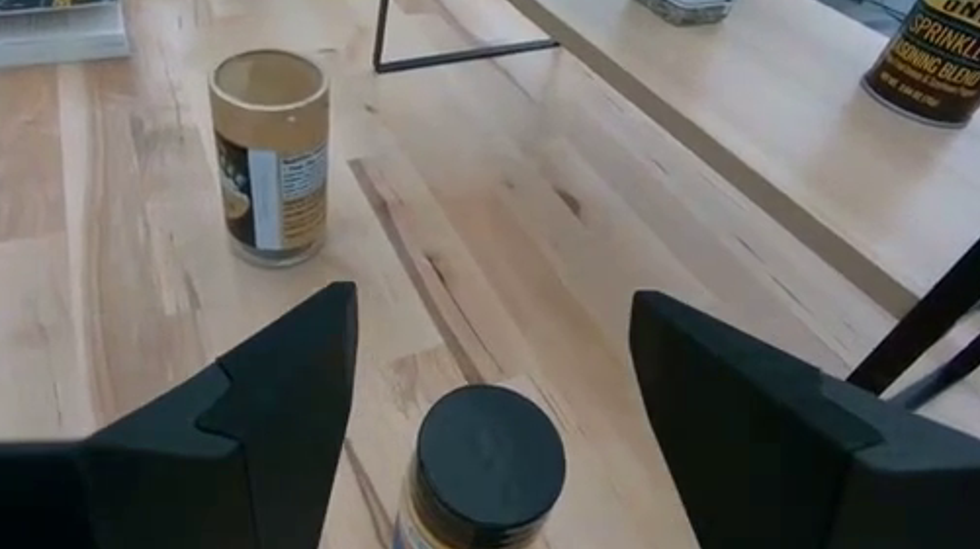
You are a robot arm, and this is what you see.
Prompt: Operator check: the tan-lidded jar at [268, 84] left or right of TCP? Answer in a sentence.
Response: For the tan-lidded jar at [268, 84], it's left.

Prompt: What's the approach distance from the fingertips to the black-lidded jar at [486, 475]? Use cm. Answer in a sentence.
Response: I'd say 4.5 cm.

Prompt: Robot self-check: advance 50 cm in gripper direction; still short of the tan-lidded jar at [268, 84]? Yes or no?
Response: No.

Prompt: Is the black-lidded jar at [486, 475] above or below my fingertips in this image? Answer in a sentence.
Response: In the image, the black-lidded jar at [486, 475] is below the fingertips.

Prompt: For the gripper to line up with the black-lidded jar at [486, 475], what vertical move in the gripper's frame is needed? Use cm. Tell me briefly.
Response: Approximately 7.8 cm down.

